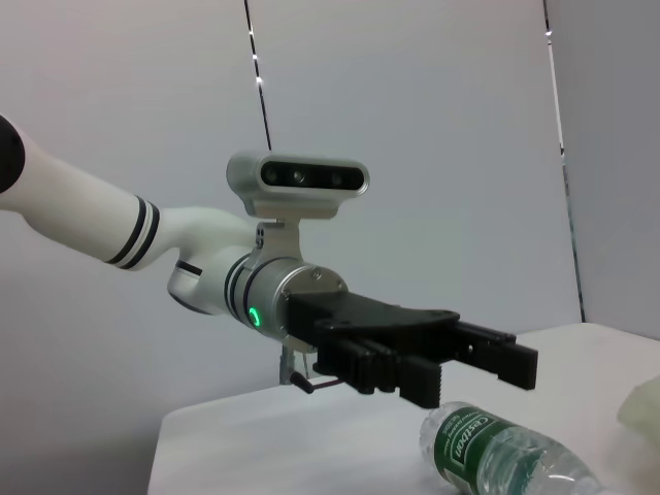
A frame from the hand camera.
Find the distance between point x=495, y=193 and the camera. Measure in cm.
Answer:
88.9 centimetres
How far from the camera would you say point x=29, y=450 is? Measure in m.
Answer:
0.804 metres
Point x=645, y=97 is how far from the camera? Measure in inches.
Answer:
28.6 inches
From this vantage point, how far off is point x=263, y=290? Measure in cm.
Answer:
41.1 centimetres
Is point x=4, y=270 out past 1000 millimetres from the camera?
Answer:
no
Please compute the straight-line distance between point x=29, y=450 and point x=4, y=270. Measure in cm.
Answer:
23.2 centimetres
